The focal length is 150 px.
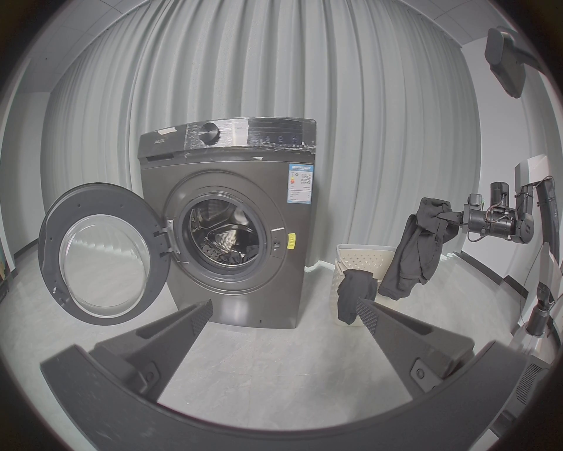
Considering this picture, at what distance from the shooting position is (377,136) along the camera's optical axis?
835mm

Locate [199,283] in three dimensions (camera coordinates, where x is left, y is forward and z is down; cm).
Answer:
(33.4, 55.1, 23.7)

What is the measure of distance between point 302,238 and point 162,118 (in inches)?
48.01

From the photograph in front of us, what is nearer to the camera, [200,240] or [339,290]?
[339,290]

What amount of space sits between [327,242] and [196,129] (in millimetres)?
1075

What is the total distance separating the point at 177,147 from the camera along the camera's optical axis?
0.371 meters

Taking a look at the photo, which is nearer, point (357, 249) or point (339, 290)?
point (339, 290)

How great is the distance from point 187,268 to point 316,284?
30.84 inches

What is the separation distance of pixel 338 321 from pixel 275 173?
0.732 m

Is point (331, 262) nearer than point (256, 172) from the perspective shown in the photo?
No

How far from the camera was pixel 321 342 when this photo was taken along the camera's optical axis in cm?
58.0

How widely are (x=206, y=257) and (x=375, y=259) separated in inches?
34.29

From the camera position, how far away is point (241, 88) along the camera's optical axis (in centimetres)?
76.3

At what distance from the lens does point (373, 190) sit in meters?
0.956

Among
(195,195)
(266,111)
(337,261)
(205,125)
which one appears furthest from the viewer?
(266,111)

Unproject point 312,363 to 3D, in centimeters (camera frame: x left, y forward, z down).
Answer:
(-12.8, 48.2, 57.2)

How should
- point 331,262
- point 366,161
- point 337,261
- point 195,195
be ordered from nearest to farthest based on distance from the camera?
point 195,195 < point 337,261 < point 366,161 < point 331,262

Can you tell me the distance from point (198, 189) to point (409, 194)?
4.630 ft

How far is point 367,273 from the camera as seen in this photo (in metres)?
0.520

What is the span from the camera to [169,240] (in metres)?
0.484

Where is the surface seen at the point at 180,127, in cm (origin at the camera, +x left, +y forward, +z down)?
(30.8, 36.2, -29.9)

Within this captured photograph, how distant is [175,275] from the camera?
1.771 ft

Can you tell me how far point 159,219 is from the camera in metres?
0.431
